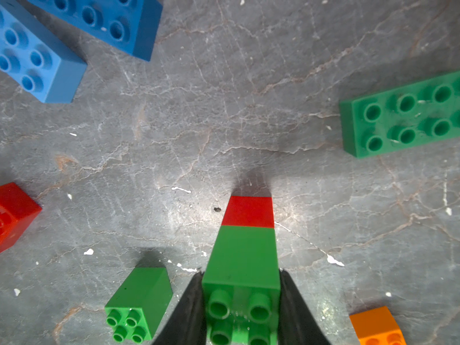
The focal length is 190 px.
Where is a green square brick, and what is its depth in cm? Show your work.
Location: (136, 306)
Endpoints: (115, 292), (163, 315)
Apparent span = sqrt((163 - 115)^2 + (315 - 292)^2) = 53 px
Physical span: about 4.3 cm
Distance from the camera = focal length * physical span / apparent span = 190 * 4.3 / 53 = 15.4 cm
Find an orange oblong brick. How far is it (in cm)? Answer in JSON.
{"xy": [374, 324], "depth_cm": 15.8}
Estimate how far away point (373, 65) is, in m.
0.116
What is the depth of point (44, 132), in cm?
15.1
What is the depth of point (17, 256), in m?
0.195
